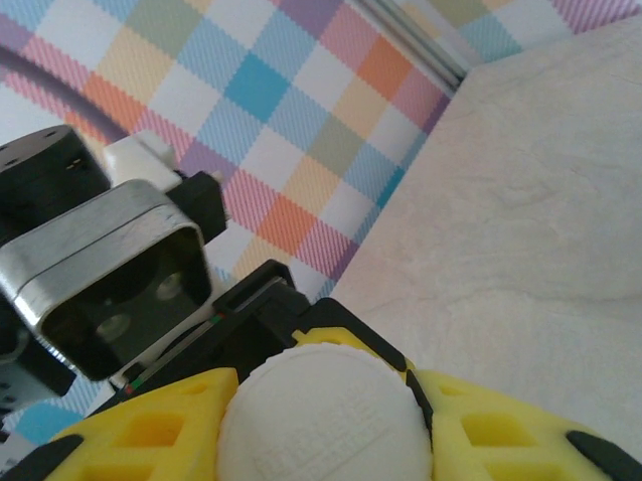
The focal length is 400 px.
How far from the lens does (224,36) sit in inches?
25.64

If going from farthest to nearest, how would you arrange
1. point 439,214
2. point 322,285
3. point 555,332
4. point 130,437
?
point 322,285 > point 439,214 > point 555,332 > point 130,437

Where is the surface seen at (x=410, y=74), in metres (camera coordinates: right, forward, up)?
(0.173, 0.768, 0.322)

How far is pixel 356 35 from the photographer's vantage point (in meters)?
0.719

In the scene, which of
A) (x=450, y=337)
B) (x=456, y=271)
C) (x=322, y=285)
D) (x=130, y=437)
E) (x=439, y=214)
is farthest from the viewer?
(x=322, y=285)

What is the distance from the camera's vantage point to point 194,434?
0.207 ft

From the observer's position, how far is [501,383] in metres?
0.357

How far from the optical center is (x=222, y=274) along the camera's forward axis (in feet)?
2.378

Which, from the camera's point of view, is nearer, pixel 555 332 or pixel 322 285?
pixel 555 332

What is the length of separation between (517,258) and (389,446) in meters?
0.406

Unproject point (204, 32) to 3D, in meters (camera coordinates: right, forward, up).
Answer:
(-0.190, 0.641, 0.340)

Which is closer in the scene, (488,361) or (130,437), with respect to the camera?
(130,437)

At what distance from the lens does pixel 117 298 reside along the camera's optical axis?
9.3 cm

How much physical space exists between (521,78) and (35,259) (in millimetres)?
653

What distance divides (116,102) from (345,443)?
69.0 cm

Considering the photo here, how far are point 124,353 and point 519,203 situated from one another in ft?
1.485

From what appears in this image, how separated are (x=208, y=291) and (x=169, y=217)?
0.036 m

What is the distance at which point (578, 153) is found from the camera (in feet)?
1.385

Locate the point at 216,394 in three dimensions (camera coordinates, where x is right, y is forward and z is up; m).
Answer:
(-0.020, 0.076, -0.030)

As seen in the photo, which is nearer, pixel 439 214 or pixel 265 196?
pixel 439 214

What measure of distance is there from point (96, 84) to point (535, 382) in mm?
700

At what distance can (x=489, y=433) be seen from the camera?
0.064 meters

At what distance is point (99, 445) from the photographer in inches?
2.35
